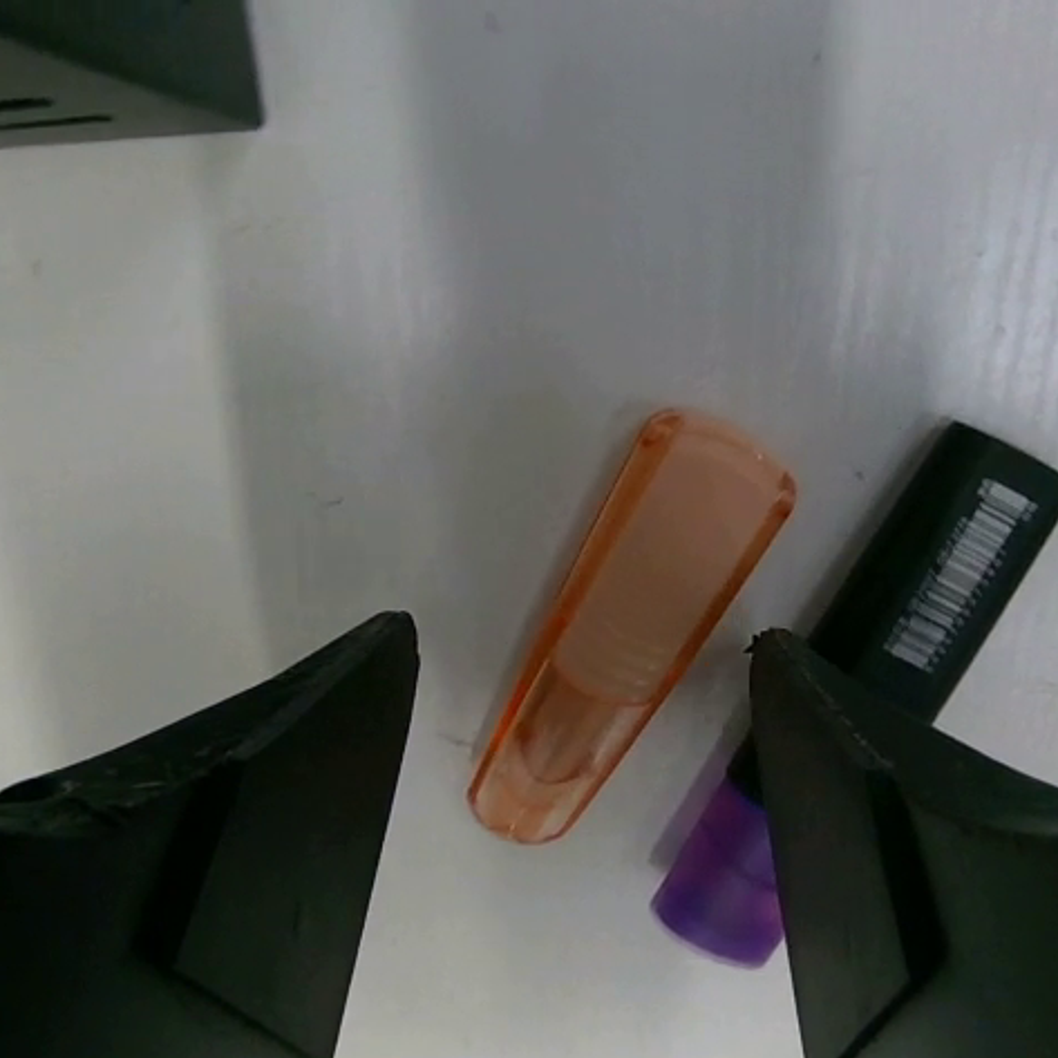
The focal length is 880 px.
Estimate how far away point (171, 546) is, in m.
0.152
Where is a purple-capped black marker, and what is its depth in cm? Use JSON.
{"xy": [938, 571], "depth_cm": 14.0}
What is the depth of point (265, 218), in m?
0.135
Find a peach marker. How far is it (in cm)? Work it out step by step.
Location: (631, 622)
Edges: (558, 594), (682, 674)
Apparent span = sqrt((682 - 558)^2 + (674 - 594)^2) = 148 px
Physical span ≈ 2.5 cm
Depth = focal length * physical span / apparent span = 880 * 2.5 / 148 = 14.9 cm
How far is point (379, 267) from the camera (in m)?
0.138
